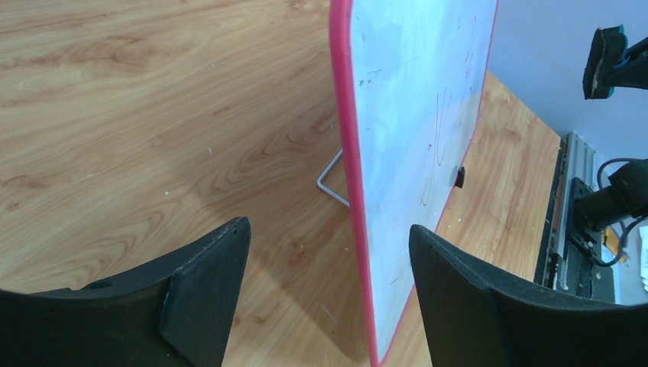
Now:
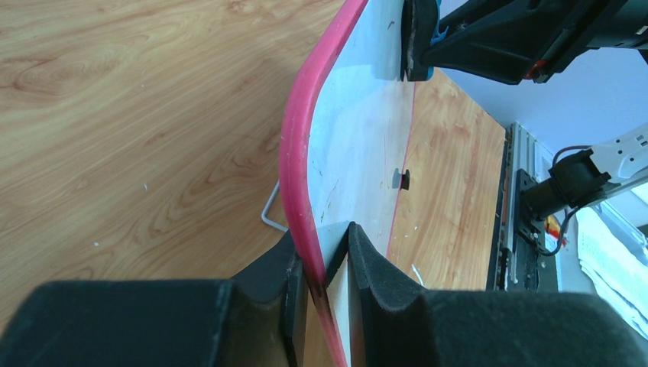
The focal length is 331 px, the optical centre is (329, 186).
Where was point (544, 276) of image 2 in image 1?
[599, 287]
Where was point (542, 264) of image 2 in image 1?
[597, 276]
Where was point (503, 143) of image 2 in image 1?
[558, 151]
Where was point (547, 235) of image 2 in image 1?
[604, 247]
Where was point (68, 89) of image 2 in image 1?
[152, 63]
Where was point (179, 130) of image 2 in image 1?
[241, 105]
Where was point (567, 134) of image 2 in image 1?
[632, 146]
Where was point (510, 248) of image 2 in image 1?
[560, 254]
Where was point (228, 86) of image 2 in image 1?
[287, 72]
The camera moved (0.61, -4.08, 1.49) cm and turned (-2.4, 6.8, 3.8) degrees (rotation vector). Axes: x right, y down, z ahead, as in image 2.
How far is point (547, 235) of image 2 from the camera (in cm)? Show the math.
Same point in image 1: (604, 247)
Lens distortion: small
Without the rotation = (604, 247) rotated by (2.4, -6.8, -3.8) degrees = (545, 213)
Disparity in y = 213 - 235 = -22 px
Pixels from centre = 213 - 186 = 27 px
Depth = (focal length * move down - pixels from centre * move ahead) / disparity = (331 * (-4.08) - 27 * 1.49) / (-22) = (-1350.48 - 40.23) / (-22) = -1390.71 / (-22) = 63.2 cm
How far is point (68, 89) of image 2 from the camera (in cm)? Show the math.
Same point in image 1: (152, 63)
Lens distortion: small
Without the rotation = (152, 63) rotated by (2.4, -6.8, -3.8) degrees = (85, 51)
Disparity in y = 51 - 89 = -38 px
Pixels from centre = 51 - 186 = -135 px
Depth = (focal length * move down - pixels from centre * move ahead) / disparity = (331 * (-4.08) - (-135) * 1.49) / (-38) = (-1350.48 - (-201.15)) / (-38) = -1149.33 / (-38) = 30.2 cm
